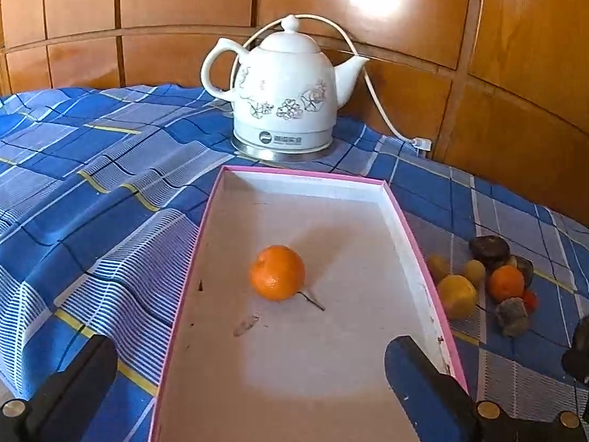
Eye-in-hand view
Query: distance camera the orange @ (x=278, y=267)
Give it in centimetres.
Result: 24.1 centimetres from the camera.
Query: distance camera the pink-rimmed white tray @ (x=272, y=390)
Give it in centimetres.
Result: 20.2 centimetres from the camera.
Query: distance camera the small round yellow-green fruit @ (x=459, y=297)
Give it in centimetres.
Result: 24.3 centimetres from the camera.
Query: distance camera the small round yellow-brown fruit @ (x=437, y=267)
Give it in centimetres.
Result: 27.8 centimetres from the camera.
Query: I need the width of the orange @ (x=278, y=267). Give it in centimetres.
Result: 4.0 centimetres or so.
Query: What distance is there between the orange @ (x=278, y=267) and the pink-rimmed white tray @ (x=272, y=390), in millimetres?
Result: Looks like 87 millimetres.
